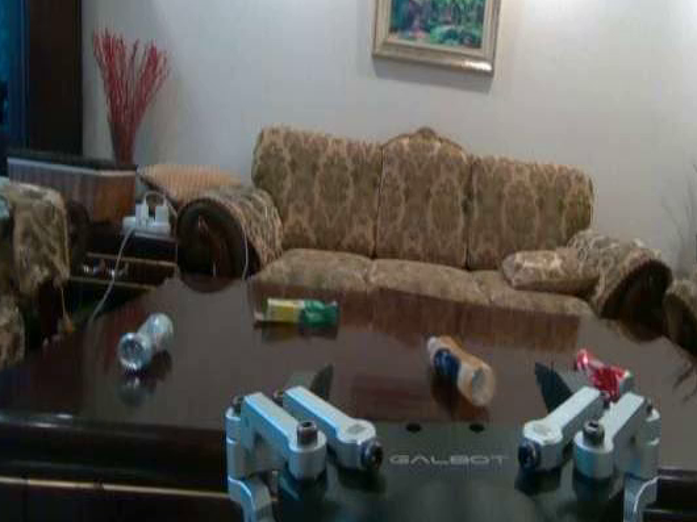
For a 5.7 centimeters opening, is the bottle at (454, 364) narrow enough? -> No
How far does the camera sit from the bottle at (454, 364), in cm? Leave out the unit. -> 92.2
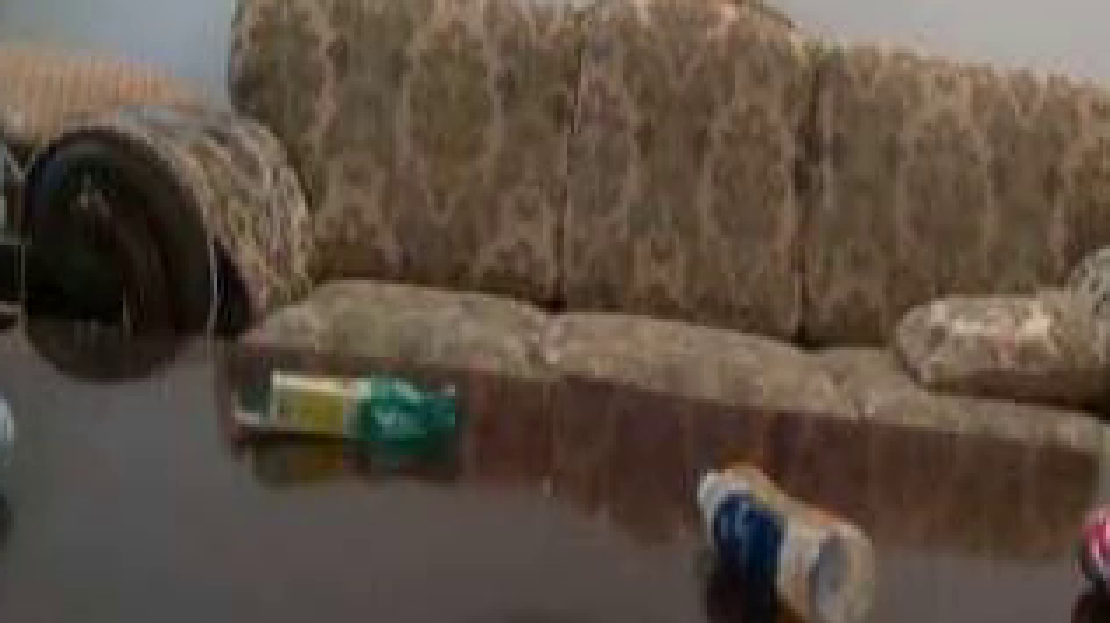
How far does the camera sit from the bottle at (793, 547), in cm? Leave out the unit. -> 89.1
